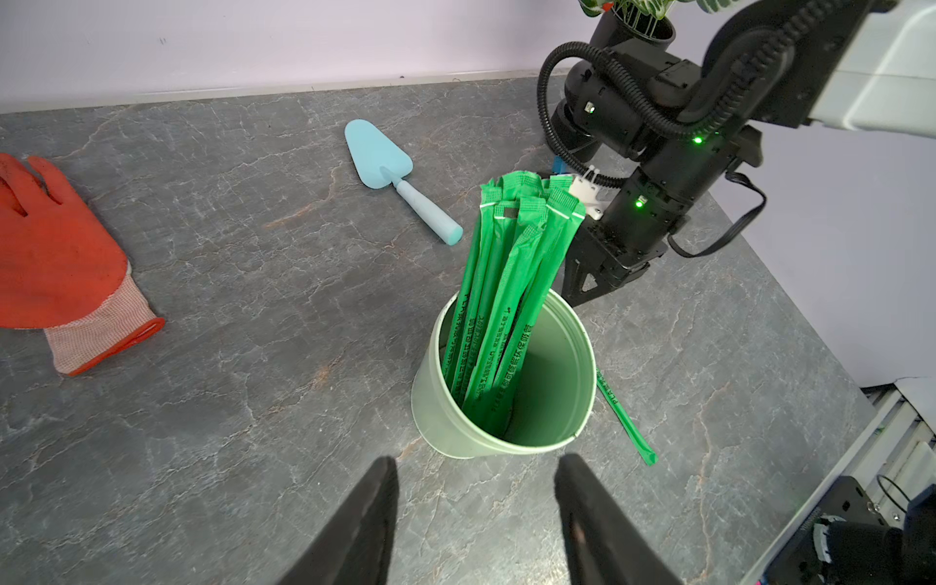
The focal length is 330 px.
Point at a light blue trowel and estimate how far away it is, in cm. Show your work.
Pixel: (381, 163)
Edges: (344, 133), (461, 235)
Span in pixels = sqrt((461 - 344)**2 + (235 - 133)**2) = 155 px
Real span ~ 19.5 cm
Depth = focal length * real span / span in pixels = 330 * 19.5 / 155 = 41.5 cm
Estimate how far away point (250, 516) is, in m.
0.26
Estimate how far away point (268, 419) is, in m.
0.29
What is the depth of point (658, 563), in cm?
6.0
